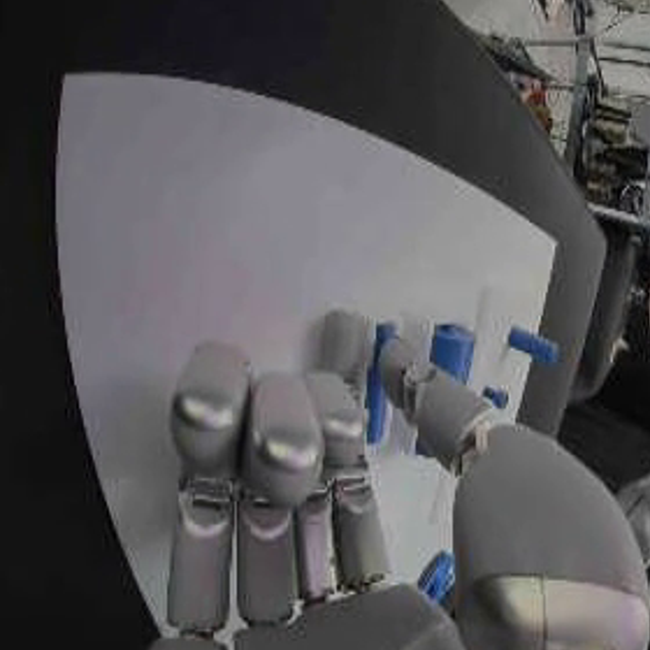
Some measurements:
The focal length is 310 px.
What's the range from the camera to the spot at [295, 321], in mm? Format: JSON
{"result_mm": 128}
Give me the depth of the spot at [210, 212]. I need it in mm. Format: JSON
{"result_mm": 101}
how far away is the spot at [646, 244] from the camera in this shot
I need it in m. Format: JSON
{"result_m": 0.915}
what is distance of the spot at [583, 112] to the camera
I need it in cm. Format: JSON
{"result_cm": 86.8}
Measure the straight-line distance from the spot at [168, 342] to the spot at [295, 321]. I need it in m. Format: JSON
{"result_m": 0.050}
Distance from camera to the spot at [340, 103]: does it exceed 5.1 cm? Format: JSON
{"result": true}
